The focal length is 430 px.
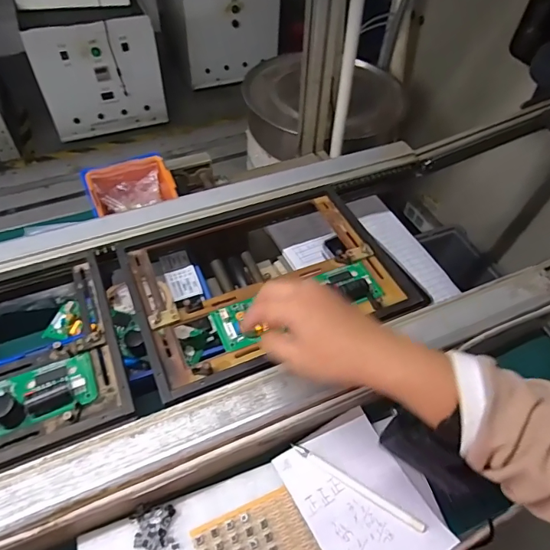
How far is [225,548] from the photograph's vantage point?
373 mm

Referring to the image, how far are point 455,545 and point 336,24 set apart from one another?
0.733m

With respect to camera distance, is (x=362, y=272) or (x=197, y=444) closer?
(x=197, y=444)

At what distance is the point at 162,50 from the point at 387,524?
2.181 m

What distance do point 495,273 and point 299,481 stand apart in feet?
3.483

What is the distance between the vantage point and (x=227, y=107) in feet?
7.843

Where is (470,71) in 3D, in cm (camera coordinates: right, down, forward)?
(55.4, -57.6, 122.6)

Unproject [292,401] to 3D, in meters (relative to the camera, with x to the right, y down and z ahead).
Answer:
(0.016, 0.117, 0.401)

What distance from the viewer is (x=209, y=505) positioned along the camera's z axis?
1.304 ft

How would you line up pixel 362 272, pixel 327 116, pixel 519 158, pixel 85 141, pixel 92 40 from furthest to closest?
pixel 85 141
pixel 92 40
pixel 519 158
pixel 327 116
pixel 362 272

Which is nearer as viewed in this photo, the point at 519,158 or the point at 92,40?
the point at 519,158

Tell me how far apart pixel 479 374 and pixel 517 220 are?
100.9 cm

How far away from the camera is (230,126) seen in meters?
2.422

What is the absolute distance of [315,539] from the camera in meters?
0.381

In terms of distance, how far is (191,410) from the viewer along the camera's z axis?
1.287 feet

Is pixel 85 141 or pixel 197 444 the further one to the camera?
pixel 85 141

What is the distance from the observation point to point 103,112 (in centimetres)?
204.4

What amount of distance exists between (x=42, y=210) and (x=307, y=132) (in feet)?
4.324

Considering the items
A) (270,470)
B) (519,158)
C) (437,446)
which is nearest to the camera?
(437,446)

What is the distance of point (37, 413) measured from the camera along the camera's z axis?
0.398 metres

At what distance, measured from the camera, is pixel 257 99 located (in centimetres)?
113.8

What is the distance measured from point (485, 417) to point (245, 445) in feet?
0.658

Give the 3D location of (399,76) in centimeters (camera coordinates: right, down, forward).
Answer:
(38.2, -60.9, 132.8)
